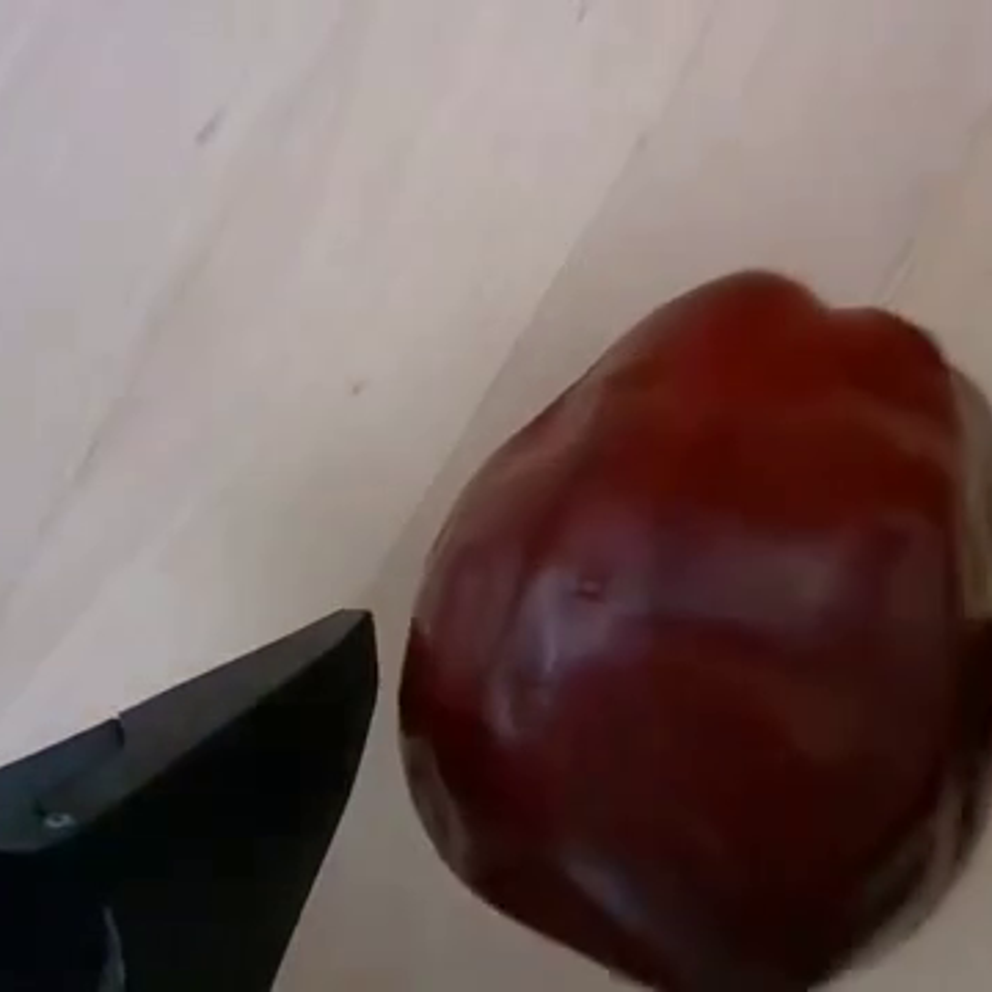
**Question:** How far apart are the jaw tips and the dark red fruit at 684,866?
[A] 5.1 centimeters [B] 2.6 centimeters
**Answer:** B

